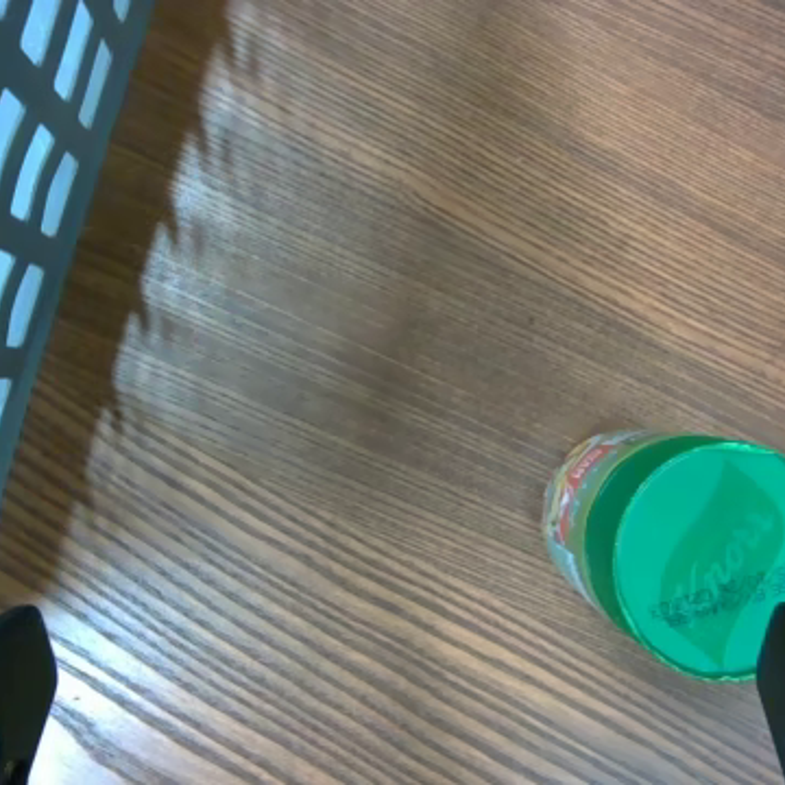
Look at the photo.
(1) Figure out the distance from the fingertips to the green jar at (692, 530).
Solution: around 12.4 cm
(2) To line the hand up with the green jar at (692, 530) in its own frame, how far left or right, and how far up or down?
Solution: right 7.7 cm; down 4.5 cm
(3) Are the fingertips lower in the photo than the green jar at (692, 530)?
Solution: yes
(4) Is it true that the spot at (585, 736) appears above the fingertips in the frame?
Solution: no
